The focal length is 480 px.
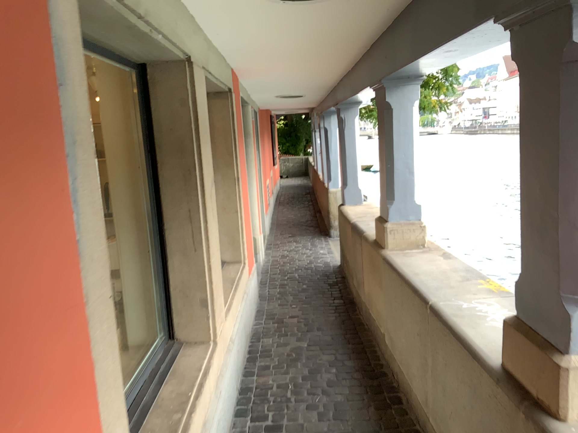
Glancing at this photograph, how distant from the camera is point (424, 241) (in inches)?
128

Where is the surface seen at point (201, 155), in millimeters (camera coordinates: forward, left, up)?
(2318, 399, 293)

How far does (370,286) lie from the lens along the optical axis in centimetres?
371

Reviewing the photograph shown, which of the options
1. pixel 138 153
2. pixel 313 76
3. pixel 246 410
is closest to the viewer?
pixel 138 153

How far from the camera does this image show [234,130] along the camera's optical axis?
3.86 m

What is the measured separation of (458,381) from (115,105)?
1.94 meters

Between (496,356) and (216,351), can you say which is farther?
(216,351)

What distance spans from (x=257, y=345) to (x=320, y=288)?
4.67 ft

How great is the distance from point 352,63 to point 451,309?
2.45 m

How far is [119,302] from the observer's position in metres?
2.35

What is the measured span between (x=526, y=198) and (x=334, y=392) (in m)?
1.80

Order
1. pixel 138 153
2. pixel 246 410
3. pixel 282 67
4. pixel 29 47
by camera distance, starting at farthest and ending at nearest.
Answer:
pixel 282 67, pixel 246 410, pixel 138 153, pixel 29 47

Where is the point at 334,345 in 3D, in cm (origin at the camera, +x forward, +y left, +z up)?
(345, -36, -92)

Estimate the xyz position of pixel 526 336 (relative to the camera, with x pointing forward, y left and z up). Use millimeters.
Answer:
(1458, -729, -360)

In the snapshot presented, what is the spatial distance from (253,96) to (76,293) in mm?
4197

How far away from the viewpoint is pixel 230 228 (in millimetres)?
3887

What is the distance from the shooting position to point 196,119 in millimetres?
2297

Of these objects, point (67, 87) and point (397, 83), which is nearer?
point (67, 87)

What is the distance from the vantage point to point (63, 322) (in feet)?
2.84

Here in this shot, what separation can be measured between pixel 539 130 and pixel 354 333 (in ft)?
8.50

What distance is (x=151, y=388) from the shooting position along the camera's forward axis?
1949 millimetres

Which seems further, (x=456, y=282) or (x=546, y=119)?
(x=456, y=282)

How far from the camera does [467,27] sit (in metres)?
1.71
